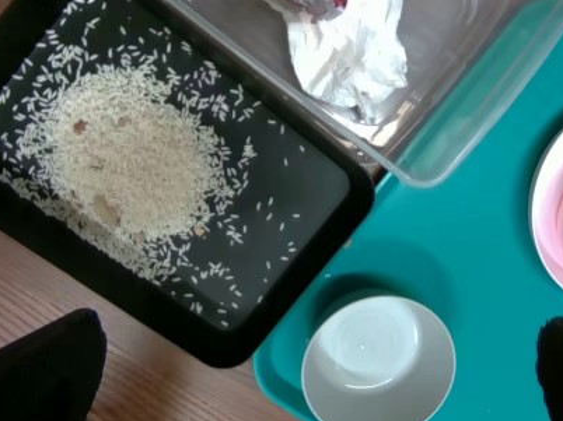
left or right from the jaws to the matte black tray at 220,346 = Left
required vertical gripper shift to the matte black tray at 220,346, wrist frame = Down: 21.7 cm
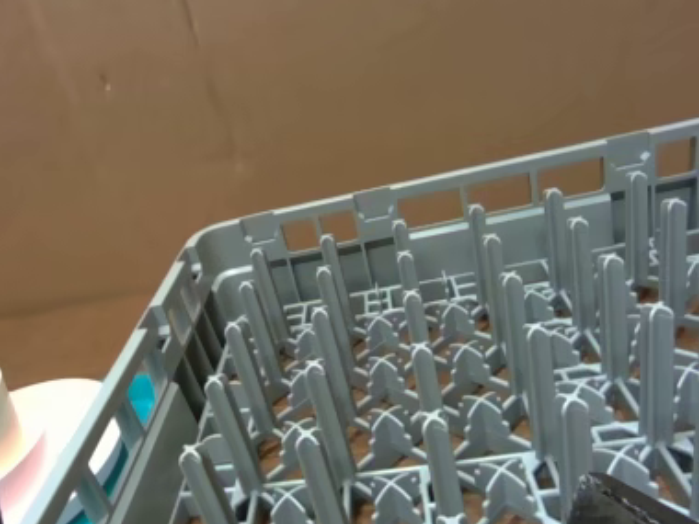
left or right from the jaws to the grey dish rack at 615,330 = Right
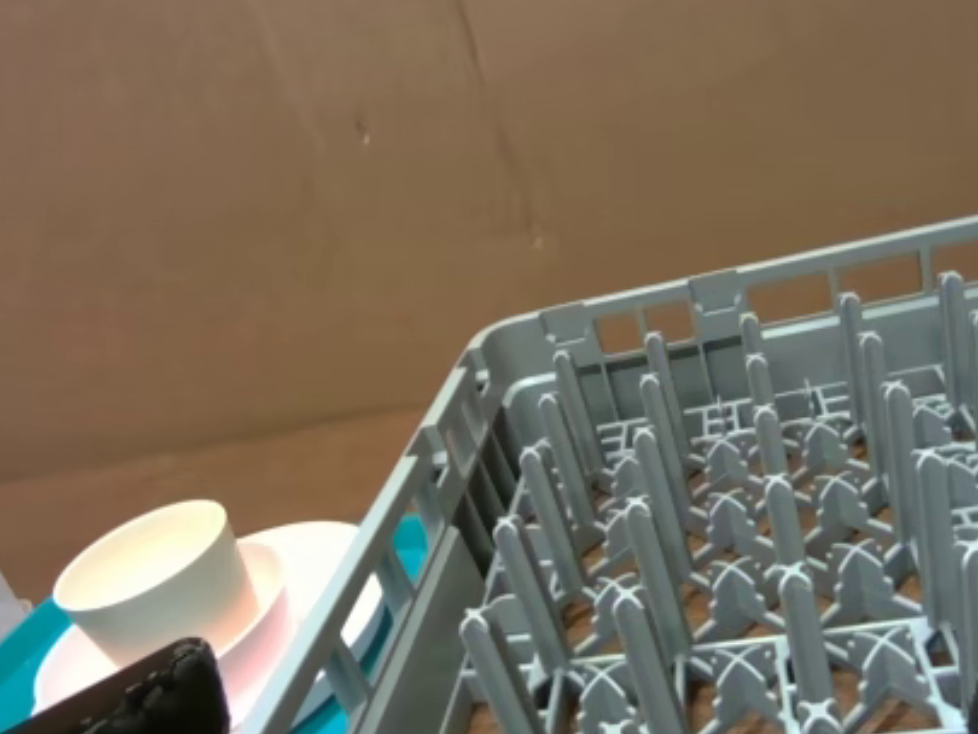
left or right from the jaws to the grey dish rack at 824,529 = Right
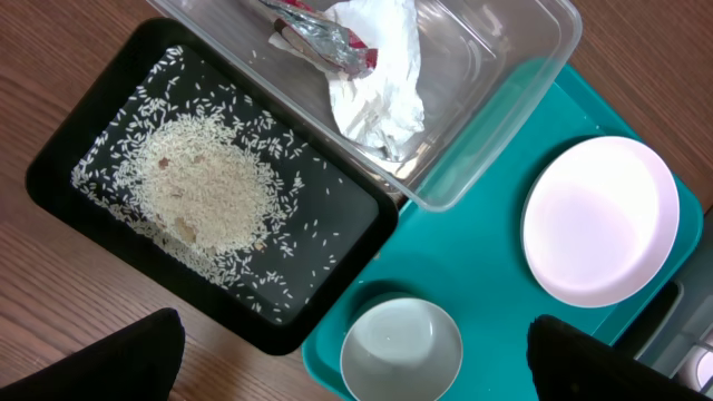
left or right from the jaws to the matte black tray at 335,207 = Left
